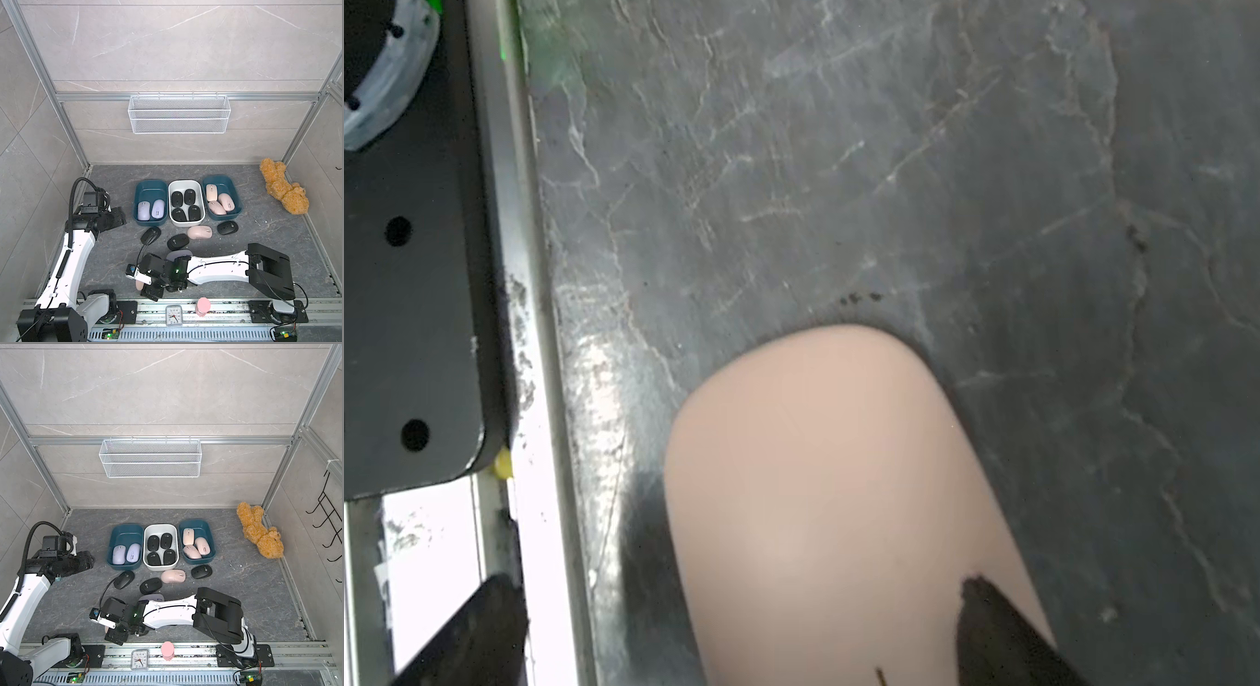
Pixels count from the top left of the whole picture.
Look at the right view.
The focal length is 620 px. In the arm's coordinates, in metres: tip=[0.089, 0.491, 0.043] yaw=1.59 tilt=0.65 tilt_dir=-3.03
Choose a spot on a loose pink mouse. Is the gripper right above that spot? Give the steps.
Loose pink mouse: pixel (831, 464)
Spot straight below the gripper: (753, 584)
Offset right in the image ≈ 0.014 m
Offset up in the image ≈ 0.018 m
Image right, in the arm's axes = (cos(yaw), sin(yaw)) = (cos(1.59), sin(1.59)) = (-0.019, 1.000)
Image up, in the arm's axes = (-sin(yaw), cos(yaw)) = (-1.000, -0.019)
Move = offset right × image right + offset up × image up = 0.014 × (-0.019, 1.000) + 0.018 × (-1.000, -0.019) = (-0.018, 0.014) m
Goal = tip + move = (0.089, 0.491) + (-0.018, 0.014) = (0.071, 0.505) m
Length of the move = √((-0.018)² + 0.014²) = 0.023 m
Lined up (within 0.02 m)? 0.023 ≥ 0.02, so no
